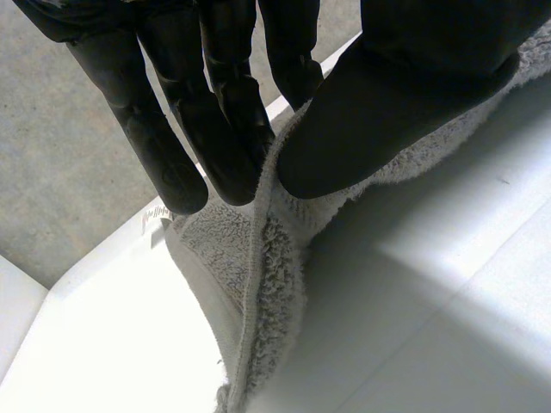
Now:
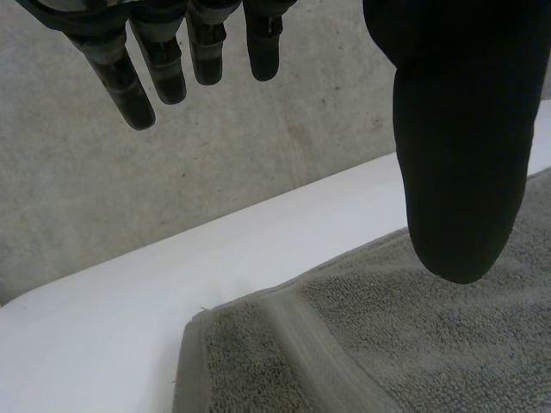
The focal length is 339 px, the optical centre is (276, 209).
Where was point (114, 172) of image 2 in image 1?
[99, 127]
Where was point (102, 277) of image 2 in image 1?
[129, 233]
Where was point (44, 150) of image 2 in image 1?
[19, 126]
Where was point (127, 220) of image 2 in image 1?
[132, 173]
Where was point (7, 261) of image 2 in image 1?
[35, 249]
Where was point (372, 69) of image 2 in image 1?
out of view
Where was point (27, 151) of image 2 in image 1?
[2, 132]
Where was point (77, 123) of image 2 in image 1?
[39, 86]
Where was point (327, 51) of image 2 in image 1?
out of view
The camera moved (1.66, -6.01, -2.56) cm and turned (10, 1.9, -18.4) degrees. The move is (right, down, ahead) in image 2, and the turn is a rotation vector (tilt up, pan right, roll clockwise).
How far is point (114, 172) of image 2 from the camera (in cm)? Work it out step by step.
Same point in image 1: (99, 127)
Lens distortion: small
Corrected for the turn = (99, 127) rotated by (-10, -1.9, 18.4) degrees = (117, 134)
Disparity in y = 134 - 172 = -38 px
Pixels from centre = 134 - 209 = -75 px
Depth = (focal length * move down - pixels from centre * move ahead) / disparity = (339 * (-6.01) - (-75) * (-2.56)) / (-38) = (-2037.39 - 192) / (-38) = -2229.39 / (-38) = 58.7 cm
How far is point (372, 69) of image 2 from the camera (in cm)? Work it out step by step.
Same point in image 1: out of view, so can't triangulate
Depth by eye ≈ 69.9 cm
